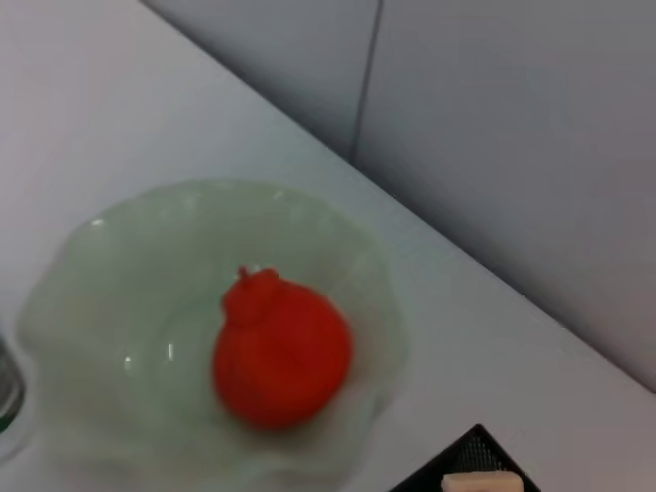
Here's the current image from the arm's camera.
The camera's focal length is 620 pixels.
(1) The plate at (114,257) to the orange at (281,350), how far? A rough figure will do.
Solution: 14 centimeters
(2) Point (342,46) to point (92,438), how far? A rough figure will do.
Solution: 34 centimeters
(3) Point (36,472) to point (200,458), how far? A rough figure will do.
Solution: 9 centimeters
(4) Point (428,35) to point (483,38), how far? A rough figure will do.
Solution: 5 centimeters
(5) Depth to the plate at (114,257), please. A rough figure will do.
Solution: 41 centimeters
